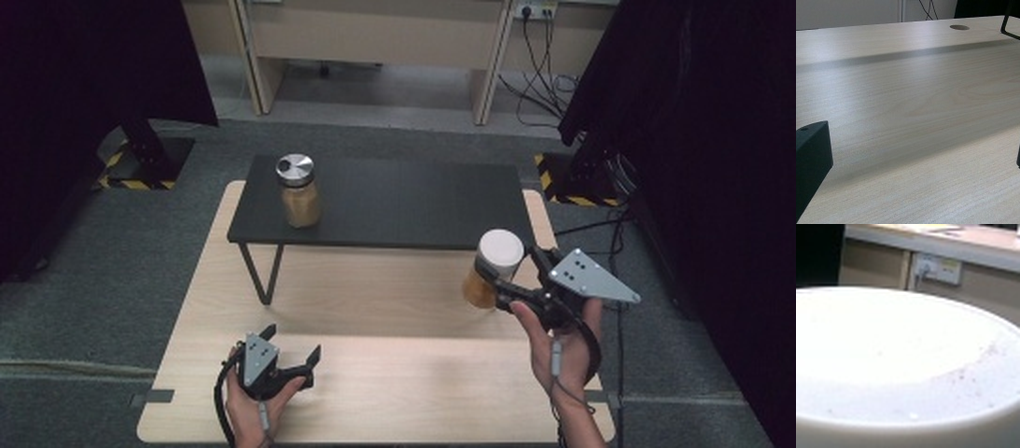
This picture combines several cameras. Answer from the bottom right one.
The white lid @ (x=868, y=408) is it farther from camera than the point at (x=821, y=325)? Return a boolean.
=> False
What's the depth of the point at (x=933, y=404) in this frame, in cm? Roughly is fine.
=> Roughly 7 cm
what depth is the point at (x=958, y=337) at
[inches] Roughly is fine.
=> Roughly 3 in
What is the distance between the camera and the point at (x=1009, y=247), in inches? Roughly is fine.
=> Roughly 62 in
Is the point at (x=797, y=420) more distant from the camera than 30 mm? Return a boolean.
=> True
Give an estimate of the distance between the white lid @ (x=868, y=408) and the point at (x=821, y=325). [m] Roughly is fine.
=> Roughly 0.03 m
